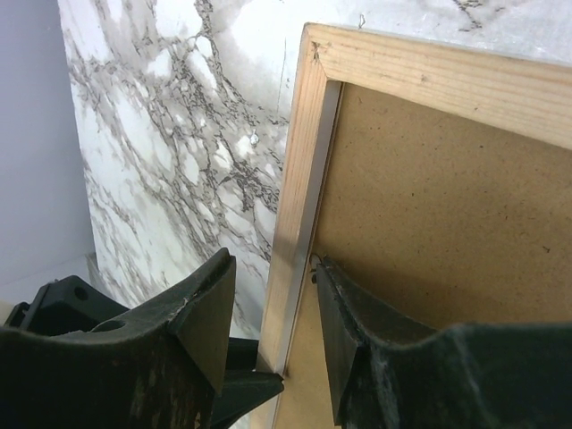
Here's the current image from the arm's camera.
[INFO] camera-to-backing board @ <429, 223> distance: 4.4 in
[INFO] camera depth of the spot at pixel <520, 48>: 3.5 in
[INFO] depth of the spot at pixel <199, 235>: 10.3 in
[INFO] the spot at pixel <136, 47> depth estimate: 10.2 in
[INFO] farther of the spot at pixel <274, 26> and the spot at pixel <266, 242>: the spot at pixel <266, 242>
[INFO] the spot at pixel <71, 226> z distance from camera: 22.7 in
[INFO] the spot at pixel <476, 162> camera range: 3.8 in
